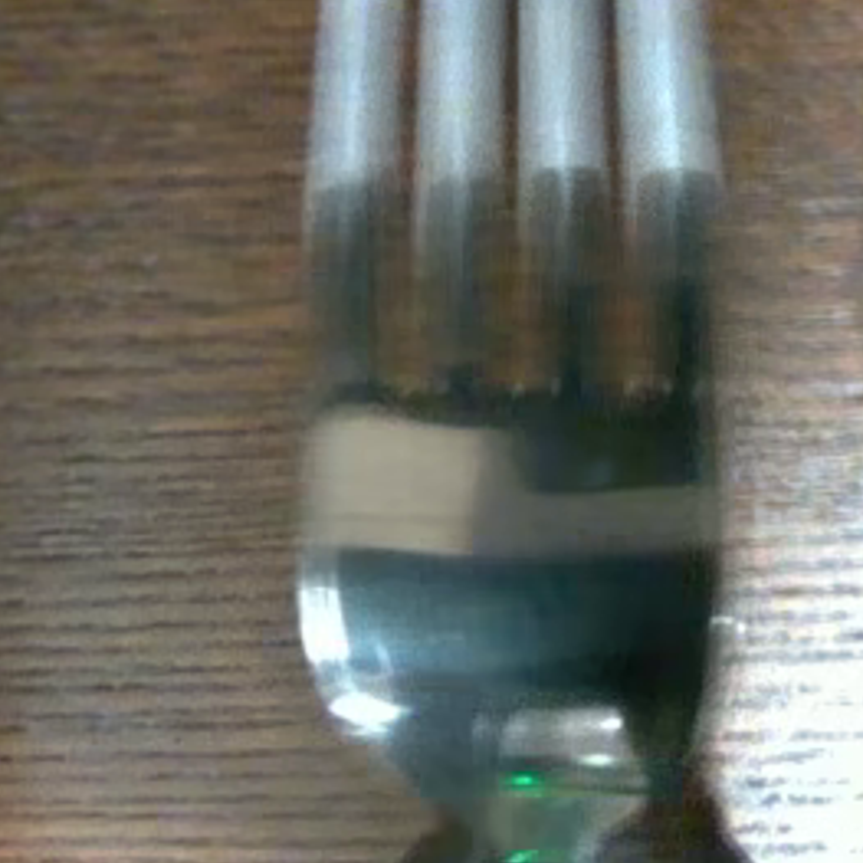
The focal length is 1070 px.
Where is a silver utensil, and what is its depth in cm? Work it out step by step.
Pixel: (506, 506)
Edges: (307, 491), (714, 494)
Apparent size = sqrt((714 - 307)^2 + (494 - 491)^2) = 407 px
Physical size: about 3.0 cm
Distance from the camera = focal length * physical size / apparent size = 1070 * 3.0 / 407 = 7.9 cm
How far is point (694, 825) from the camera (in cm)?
9.3
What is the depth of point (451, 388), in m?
0.075
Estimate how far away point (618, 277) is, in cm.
7.2
